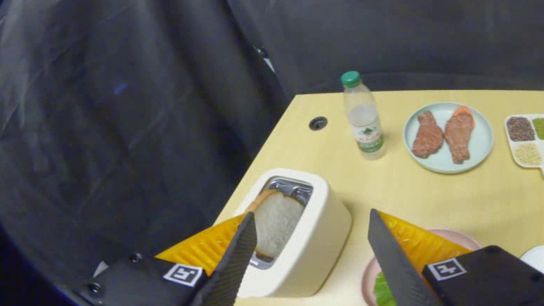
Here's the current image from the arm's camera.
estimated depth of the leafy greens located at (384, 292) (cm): 25.1
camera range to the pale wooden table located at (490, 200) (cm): 27.2
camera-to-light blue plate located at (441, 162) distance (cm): 37.7
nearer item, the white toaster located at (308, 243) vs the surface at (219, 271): surface at (219, 271)
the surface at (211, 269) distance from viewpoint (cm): 8.8
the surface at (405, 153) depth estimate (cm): 44.8
